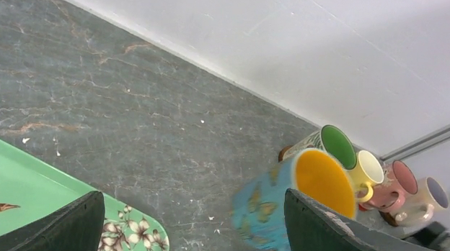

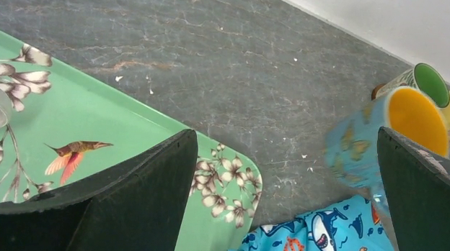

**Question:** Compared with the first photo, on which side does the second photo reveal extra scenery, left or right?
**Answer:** left

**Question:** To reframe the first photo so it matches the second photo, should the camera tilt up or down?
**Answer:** down

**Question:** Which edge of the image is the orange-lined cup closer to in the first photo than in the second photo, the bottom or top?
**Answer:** bottom

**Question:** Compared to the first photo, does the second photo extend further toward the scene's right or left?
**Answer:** left

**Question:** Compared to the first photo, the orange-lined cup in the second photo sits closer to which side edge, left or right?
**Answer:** right

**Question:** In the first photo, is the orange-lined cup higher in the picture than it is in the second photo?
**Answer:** no

